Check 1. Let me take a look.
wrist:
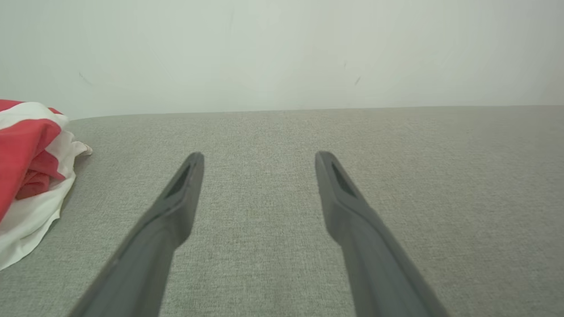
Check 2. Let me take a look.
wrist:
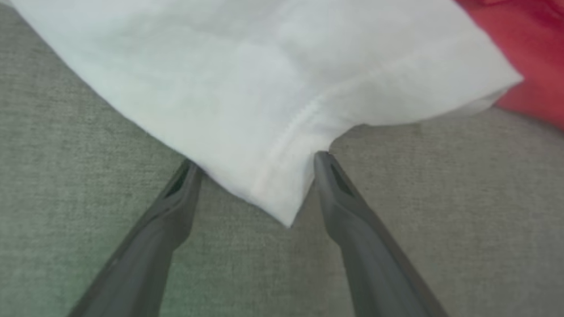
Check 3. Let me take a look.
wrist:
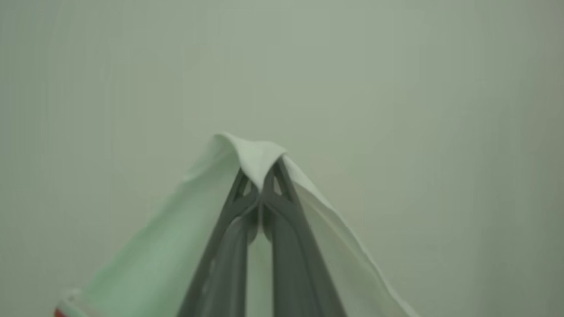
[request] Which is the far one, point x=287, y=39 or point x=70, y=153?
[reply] point x=287, y=39
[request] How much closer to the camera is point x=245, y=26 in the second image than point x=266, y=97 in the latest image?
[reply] 0.324 m
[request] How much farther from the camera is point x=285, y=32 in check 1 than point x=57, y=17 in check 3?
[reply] 0.212 m
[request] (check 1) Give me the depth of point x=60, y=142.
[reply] 0.266 m
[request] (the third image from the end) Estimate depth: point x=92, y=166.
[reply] 0.315 m
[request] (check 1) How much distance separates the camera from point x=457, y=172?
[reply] 0.318 m
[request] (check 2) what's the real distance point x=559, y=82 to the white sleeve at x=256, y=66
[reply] 0.154 m
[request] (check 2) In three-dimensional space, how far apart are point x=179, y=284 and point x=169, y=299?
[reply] 0.006 m
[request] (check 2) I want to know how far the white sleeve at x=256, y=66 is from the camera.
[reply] 0.098 m
